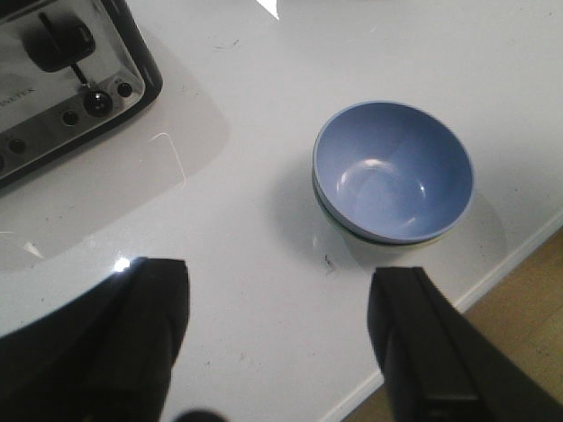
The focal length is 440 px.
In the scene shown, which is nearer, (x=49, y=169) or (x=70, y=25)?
(x=70, y=25)

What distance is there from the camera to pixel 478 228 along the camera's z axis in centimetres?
40.5

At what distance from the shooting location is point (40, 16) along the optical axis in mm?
358

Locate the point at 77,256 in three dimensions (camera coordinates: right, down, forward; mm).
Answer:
(-192, 43, 421)

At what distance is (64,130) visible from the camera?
442 millimetres

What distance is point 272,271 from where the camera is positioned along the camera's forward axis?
1.309ft

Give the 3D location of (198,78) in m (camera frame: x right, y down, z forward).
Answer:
(-0.098, -0.157, 0.520)

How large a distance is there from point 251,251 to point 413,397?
13.19 inches

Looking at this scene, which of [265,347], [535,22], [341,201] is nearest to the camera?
[265,347]

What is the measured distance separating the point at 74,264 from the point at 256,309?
0.581 feet

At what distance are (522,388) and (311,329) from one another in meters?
0.31

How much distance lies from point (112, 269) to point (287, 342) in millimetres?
175

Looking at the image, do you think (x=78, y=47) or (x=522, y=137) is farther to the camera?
(x=522, y=137)

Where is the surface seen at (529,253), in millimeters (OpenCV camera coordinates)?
(218, 37, 393)

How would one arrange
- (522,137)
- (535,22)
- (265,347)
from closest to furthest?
(265,347) < (522,137) < (535,22)

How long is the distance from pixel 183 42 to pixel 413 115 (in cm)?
31.7

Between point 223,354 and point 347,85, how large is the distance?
316 millimetres

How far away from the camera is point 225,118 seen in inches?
19.21

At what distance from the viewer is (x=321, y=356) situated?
0.36 m

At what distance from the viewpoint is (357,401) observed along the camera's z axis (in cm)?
34.8

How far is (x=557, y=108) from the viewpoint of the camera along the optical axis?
461mm

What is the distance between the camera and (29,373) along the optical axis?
0.223 ft

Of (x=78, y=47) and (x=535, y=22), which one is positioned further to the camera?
(x=535, y=22)
